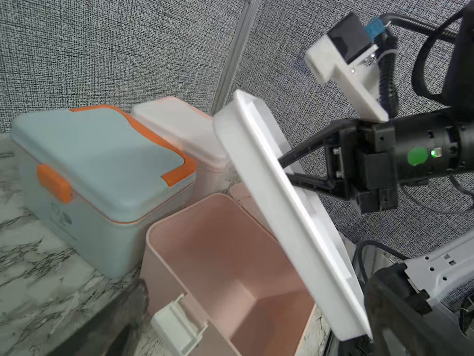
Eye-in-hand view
(1) How much farther forward along the gripper's axis is the white latch near (181, 335) than the fingertips?
Solution: 5.3 centimetres
(2) Compute the up-down displacement of the white latch near (181, 335) from the gripper's pointing axis in the tool frame.
Solution: 13.8 centimetres down
(3) need to line the fingers up with the white latch near (181, 335), which way, left or right?
Solution: Left
